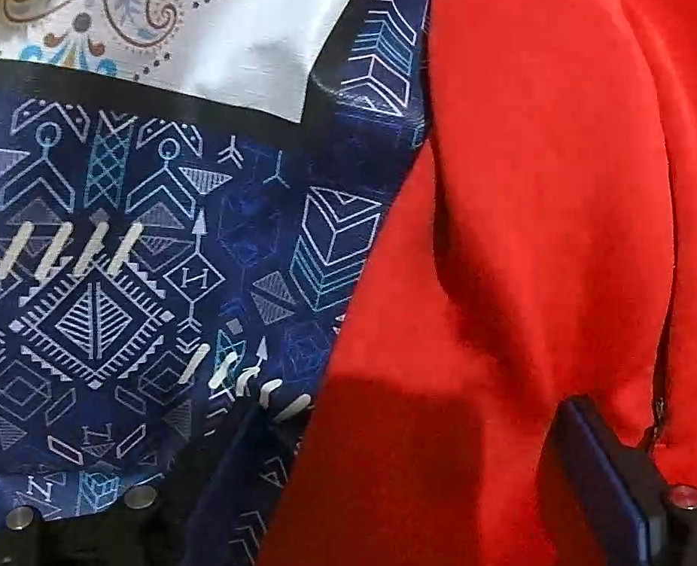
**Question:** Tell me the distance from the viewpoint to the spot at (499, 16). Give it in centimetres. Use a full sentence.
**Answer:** The camera is separated from the spot at (499, 16) by 9.0 centimetres.

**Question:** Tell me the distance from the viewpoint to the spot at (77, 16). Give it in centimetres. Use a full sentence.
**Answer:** The camera is separated from the spot at (77, 16) by 6.6 centimetres.

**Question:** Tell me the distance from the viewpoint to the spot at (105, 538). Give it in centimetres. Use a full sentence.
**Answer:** The camera is separated from the spot at (105, 538) by 6.1 centimetres.

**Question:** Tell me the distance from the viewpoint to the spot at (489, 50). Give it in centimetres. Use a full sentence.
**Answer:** The camera is separated from the spot at (489, 50) by 9.0 centimetres.

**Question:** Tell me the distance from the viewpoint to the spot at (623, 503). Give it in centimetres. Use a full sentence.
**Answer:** The camera is separated from the spot at (623, 503) by 6.5 centimetres.

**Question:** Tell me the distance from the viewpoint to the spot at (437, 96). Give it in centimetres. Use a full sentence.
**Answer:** The camera is separated from the spot at (437, 96) by 9.1 centimetres.

